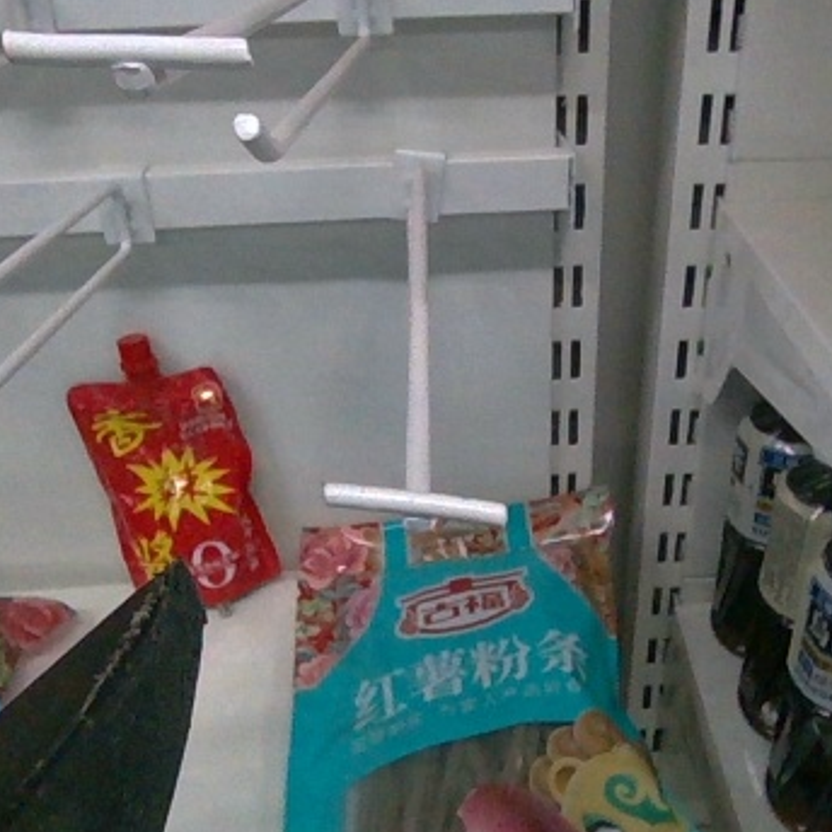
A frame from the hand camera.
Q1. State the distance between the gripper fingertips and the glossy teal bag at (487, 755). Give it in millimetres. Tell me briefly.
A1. Close to 372 mm.

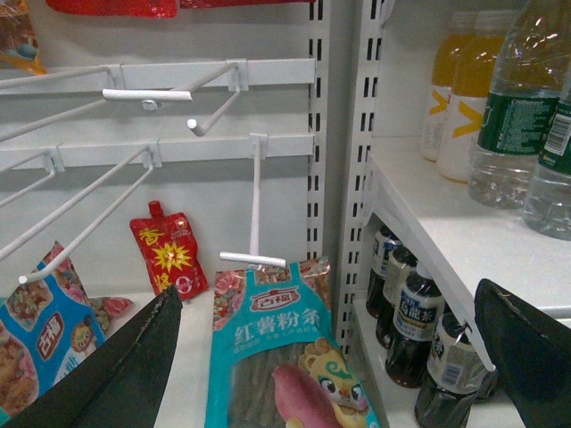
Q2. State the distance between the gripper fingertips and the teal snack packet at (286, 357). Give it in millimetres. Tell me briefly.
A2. Close to 372 mm.

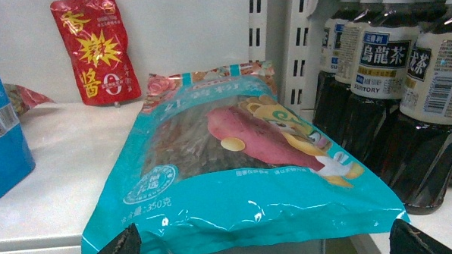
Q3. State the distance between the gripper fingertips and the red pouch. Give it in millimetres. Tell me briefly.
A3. Close to 446 mm.

